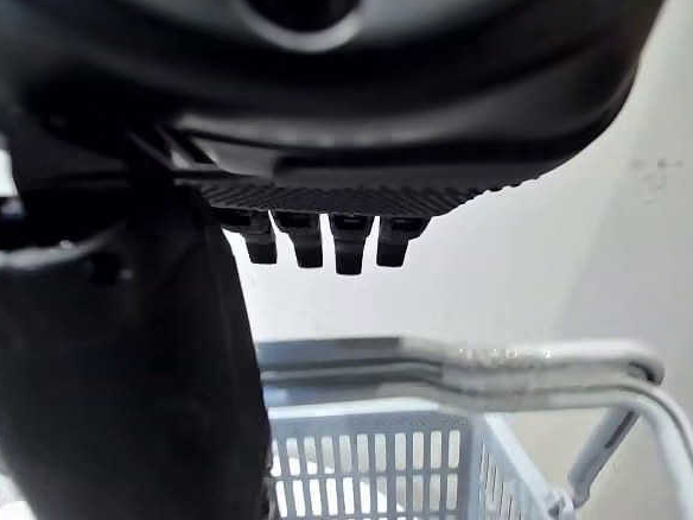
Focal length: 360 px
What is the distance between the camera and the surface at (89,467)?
The depth is 59 millimeters.

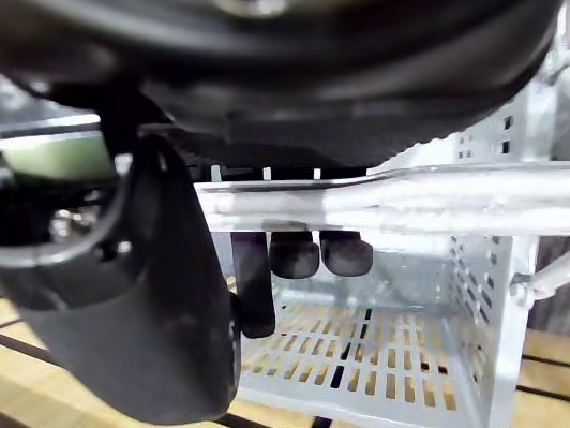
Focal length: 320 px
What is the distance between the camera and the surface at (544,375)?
The depth is 338 millimeters.

